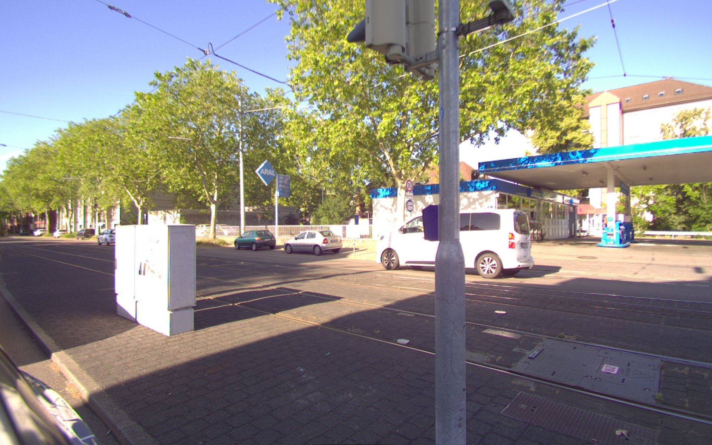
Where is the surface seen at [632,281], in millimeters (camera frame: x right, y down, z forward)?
(7540, 1562, 9901)

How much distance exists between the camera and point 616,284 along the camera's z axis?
28.9 ft

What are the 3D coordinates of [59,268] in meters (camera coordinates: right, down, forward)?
(-10.55, 1.67, 13.38)

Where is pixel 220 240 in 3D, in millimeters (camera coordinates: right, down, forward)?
(-11190, 1626, 31707)

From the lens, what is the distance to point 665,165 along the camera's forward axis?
68.7ft

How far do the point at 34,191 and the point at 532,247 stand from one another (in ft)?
235

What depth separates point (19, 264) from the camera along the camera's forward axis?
1559cm

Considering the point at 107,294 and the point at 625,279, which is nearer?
the point at 107,294

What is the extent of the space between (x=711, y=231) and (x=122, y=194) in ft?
210

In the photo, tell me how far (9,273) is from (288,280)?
1020 centimetres

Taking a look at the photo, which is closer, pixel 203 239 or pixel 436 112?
pixel 436 112

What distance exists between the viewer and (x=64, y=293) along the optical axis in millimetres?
7942

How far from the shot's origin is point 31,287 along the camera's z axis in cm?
909

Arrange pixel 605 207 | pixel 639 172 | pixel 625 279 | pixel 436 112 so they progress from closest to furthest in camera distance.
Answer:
pixel 436 112 → pixel 625 279 → pixel 639 172 → pixel 605 207

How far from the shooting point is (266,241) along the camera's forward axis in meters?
25.8

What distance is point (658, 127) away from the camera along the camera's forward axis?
49575 millimetres

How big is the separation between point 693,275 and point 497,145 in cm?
1123

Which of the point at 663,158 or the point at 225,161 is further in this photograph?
the point at 225,161

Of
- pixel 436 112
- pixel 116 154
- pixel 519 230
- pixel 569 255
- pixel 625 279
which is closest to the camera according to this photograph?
pixel 436 112

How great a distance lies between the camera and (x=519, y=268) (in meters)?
9.48

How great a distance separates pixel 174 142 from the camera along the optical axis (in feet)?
97.8

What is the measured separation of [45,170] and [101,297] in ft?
229

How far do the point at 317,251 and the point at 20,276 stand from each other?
1287 cm
